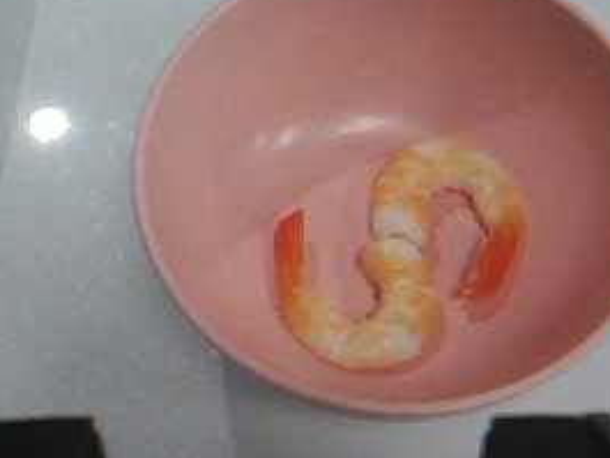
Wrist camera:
between pixel column 599, row 438 and pixel column 479, row 5 which is further from camera
A. pixel column 479, row 5 B. pixel column 599, row 438
Answer:
A. pixel column 479, row 5
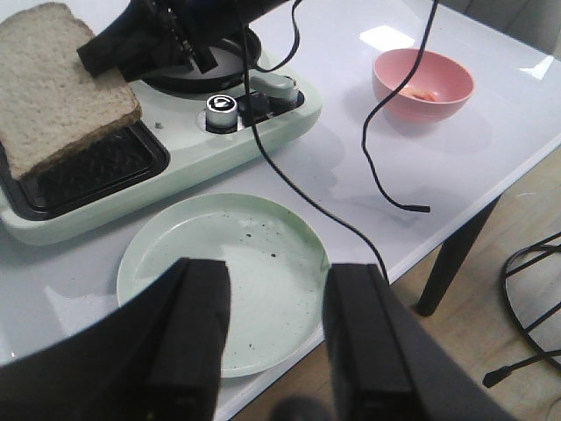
between pixel column 298, row 263 and pixel column 313, row 346 which is further from camera
A. pixel column 313, row 346 B. pixel column 298, row 263
Answer:
B. pixel column 298, row 263
